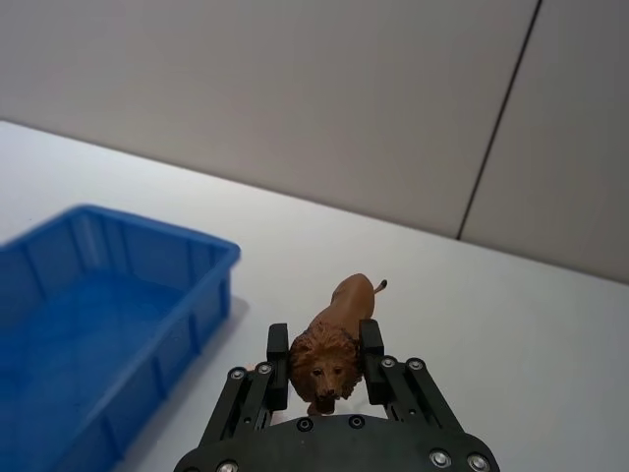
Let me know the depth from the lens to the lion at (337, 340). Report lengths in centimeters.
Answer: About 16.1 cm from the camera.
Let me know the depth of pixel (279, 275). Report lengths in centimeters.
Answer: About 42.4 cm from the camera.
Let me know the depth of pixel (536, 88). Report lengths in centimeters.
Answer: About 41.9 cm from the camera.
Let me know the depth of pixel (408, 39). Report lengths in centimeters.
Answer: About 44.1 cm from the camera.
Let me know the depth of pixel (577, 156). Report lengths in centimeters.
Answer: About 43.5 cm from the camera.
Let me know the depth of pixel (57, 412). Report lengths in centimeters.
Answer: About 27.0 cm from the camera.
